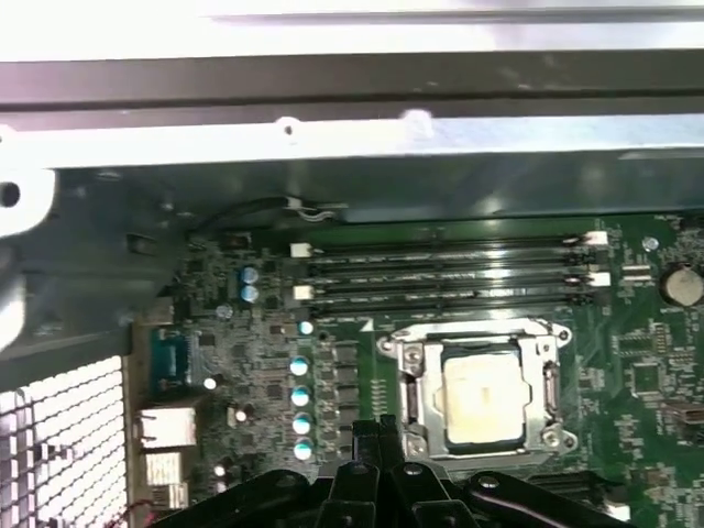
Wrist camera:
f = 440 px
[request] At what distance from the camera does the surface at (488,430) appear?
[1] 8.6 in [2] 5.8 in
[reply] 1
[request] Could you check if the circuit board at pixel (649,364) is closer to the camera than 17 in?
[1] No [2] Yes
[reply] 2
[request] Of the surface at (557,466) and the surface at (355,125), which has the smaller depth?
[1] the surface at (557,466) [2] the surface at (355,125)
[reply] 2
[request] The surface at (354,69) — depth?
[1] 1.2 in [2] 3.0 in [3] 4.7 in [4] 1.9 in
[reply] 2
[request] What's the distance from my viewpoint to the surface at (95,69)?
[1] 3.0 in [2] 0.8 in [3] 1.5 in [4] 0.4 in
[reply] 1
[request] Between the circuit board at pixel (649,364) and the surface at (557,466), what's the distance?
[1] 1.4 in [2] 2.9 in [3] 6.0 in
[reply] 2
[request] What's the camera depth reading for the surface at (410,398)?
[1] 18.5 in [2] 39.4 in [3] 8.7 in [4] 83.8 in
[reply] 3
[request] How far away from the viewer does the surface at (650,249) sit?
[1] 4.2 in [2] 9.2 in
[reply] 2
